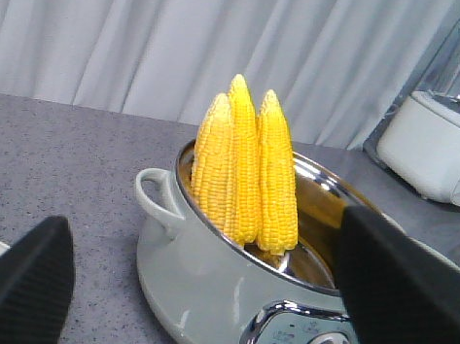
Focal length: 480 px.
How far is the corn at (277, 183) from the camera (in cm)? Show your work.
Physical size ≈ 17.4 cm
Endpoints: (277, 96), (277, 254)
Size in the image = 254 - 96 = 158 px
Distance = focal length × physical size / size in the image = 480 × 17.4 / 158 = 52.9 cm
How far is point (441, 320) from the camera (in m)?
0.076
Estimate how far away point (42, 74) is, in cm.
74.6
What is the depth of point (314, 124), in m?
1.013
